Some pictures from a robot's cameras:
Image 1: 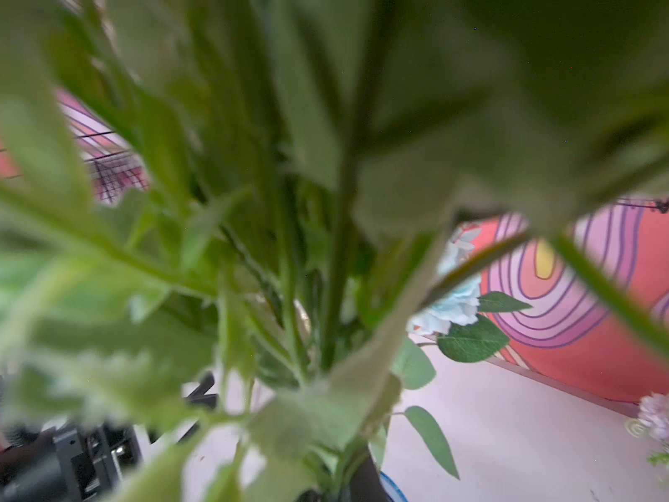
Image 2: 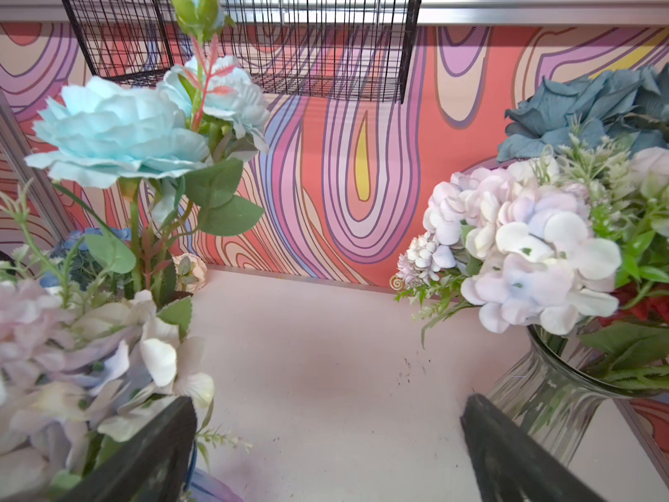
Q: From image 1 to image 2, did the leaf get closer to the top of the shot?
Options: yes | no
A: yes
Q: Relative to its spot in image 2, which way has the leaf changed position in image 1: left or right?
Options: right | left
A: right
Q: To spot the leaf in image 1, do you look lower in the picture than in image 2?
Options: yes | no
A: yes
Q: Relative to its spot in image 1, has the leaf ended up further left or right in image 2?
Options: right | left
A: left
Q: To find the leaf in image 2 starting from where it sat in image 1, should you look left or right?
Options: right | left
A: left
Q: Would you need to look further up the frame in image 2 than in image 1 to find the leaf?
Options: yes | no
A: yes
